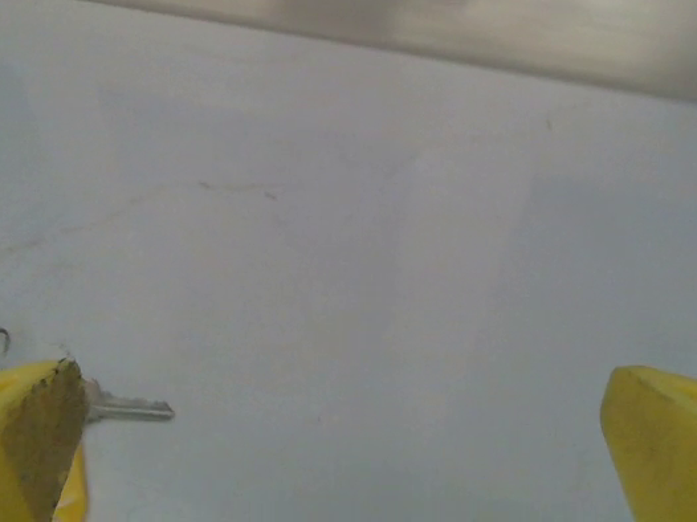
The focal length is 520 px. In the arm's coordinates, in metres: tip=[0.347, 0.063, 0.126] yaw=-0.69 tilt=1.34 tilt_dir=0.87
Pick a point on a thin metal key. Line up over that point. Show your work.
Thin metal key: pixel (105, 406)
Where the gripper would land: below the image
Offset right in the image ≈ -0.090 m
Offset up in the image ≈ 0.055 m
Image right, in the arm's axes = (cos(yaw), sin(yaw)) = (cos(-0.69), sin(-0.69)) = (0.771, -0.637)
Image up, in the arm's axes = (-sin(yaw), cos(yaw)) = (0.637, 0.771)
Move = offset right × image right + offset up × image up = -0.090 × (0.771, -0.637) + 0.055 × (0.637, 0.771) = (-0.034, 0.100) m
Target = tip + move = (0.347, 0.063) + (-0.034, 0.100) = (0.313, 0.163) m
Length of the move = √((-0.034)² + 0.100²) = 0.106 m
Lined up to begin with (within 0.02 m)? 0.106 ≥ 0.02, so no
